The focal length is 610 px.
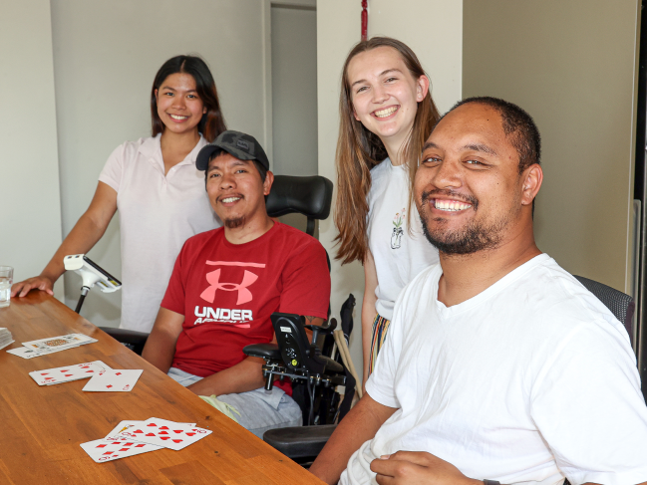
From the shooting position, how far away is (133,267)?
269 centimetres

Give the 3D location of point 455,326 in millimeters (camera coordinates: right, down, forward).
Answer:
(254, 162, 1184)

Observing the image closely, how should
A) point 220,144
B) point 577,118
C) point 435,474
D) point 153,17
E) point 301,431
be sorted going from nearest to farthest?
1. point 435,474
2. point 301,431
3. point 577,118
4. point 220,144
5. point 153,17

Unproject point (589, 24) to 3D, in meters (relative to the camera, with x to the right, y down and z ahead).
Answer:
(0.79, -0.65, 1.82)

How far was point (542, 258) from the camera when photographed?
1.15m

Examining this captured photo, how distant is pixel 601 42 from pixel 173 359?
5.87 feet

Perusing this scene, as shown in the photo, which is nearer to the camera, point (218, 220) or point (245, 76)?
point (218, 220)

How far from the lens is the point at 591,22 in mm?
1810

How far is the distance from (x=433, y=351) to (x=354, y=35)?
8.16 ft

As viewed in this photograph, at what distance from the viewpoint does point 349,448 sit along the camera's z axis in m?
1.37

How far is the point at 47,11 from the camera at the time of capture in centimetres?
379

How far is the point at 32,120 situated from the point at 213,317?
7.83 ft

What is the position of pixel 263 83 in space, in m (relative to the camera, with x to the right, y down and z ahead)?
(-0.46, -1.23, 4.75)

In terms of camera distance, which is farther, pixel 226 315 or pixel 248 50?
pixel 248 50

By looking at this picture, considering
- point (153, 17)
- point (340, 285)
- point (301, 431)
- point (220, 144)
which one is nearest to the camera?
point (301, 431)

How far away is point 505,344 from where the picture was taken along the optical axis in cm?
108

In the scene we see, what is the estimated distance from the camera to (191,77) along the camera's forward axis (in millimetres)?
2617

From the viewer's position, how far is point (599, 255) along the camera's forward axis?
1.83 metres

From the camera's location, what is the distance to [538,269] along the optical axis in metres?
1.13

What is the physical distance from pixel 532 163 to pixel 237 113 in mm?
3736

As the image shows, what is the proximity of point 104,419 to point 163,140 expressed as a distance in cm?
171

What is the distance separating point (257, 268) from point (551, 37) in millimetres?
1247

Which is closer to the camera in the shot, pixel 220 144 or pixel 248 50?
pixel 220 144
